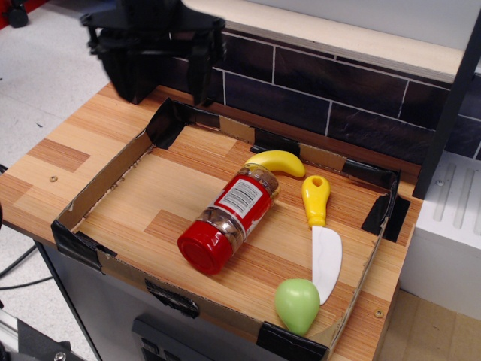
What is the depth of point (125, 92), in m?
0.355
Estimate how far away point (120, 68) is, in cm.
33.8
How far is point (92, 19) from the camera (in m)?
0.321
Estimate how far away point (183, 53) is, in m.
0.331
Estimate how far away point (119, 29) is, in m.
0.315
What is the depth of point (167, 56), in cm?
33.5
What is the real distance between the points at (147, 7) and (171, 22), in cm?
2.2
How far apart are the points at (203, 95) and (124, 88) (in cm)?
6.1
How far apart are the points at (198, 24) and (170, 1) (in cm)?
2.5
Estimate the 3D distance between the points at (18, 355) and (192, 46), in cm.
22.6
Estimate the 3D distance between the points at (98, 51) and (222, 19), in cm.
9.1
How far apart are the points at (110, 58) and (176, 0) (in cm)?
6.3
